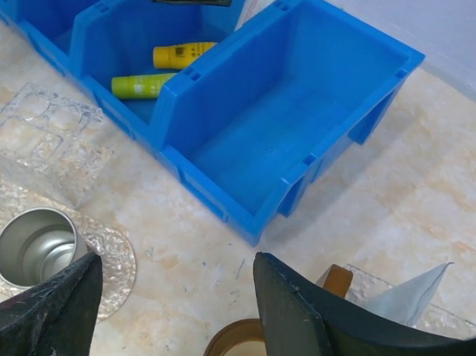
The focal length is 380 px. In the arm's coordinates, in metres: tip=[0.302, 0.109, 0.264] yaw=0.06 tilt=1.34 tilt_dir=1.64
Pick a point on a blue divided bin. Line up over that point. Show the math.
Blue divided bin: pixel (255, 118)
Going straight down, the gripper lands at: (197, 344)
Gap right in the picture ~ 0.077 m
Gap up in the picture ~ 0.271 m
Picture right, in the arm's axes = (cos(yaw), sin(yaw)) = (cos(0.06), sin(0.06)) = (0.998, 0.060)
Picture up, in the arm's axes = (-sin(yaw), cos(yaw)) = (-0.060, 0.998)
Move = gap right * picture right + gap up * picture up = 0.077 * (0.998, 0.060) + 0.271 * (-0.060, 0.998) = (0.061, 0.275) m
Target = tip + move = (0.302, 0.109) + (0.061, 0.275) = (0.363, 0.384) m
Distance to move = sqrt(0.061**2 + 0.275**2) = 0.282 m
Lined up already (within 0.02 m)? 0.282 >= 0.02, so no
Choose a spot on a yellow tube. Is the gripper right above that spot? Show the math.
Yellow tube: pixel (175, 57)
Going straight down, the gripper lands at: (197, 344)
Gap right in the picture ~ -0.025 m
Gap up in the picture ~ 0.357 m
Picture right, in the arm's axes = (cos(yaw), sin(yaw)) = (cos(0.06), sin(0.06)) = (0.998, 0.060)
Picture up, in the arm's axes = (-sin(yaw), cos(yaw)) = (-0.060, 0.998)
Move = gap right * picture right + gap up * picture up = -0.025 * (0.998, 0.060) + 0.357 * (-0.060, 0.998) = (-0.046, 0.355) m
Target = tip + move = (0.302, 0.109) + (-0.046, 0.355) = (0.256, 0.464) m
Distance to move = sqrt((-0.046)**2 + 0.355**2) = 0.358 m
Lined up (within 0.02 m)? 0.358 >= 0.02, so no
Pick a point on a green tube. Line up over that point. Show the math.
Green tube: pixel (131, 86)
Going straight down, the gripper lands at: (197, 344)
Gap right in the picture ~ -0.080 m
Gap up in the picture ~ 0.311 m
Picture right, in the arm's axes = (cos(yaw), sin(yaw)) = (cos(0.06), sin(0.06)) = (0.998, 0.060)
Picture up, in the arm's axes = (-sin(yaw), cos(yaw)) = (-0.060, 0.998)
Move = gap right * picture right + gap up * picture up = -0.080 * (0.998, 0.060) + 0.311 * (-0.060, 0.998) = (-0.099, 0.306) m
Target = tip + move = (0.302, 0.109) + (-0.099, 0.306) = (0.203, 0.415) m
Distance to move = sqrt((-0.099)**2 + 0.306**2) = 0.322 m
Lined up already (within 0.02 m)? 0.322 >= 0.02, so no
